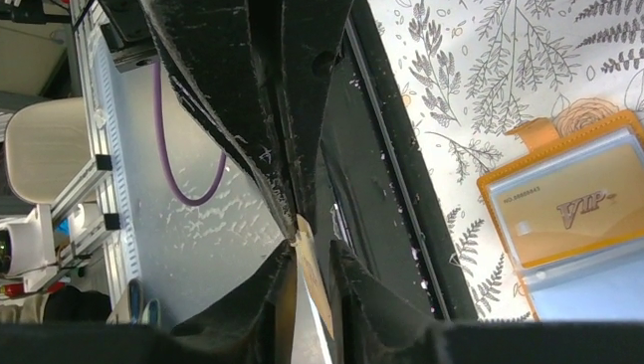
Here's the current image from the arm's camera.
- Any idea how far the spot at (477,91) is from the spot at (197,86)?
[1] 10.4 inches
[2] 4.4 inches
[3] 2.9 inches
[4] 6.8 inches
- 1
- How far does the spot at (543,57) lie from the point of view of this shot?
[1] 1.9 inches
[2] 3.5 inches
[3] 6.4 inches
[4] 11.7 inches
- 4
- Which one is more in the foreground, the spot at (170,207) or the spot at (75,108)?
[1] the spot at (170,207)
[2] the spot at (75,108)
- 1
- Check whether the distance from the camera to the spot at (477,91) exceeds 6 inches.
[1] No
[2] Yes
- 2
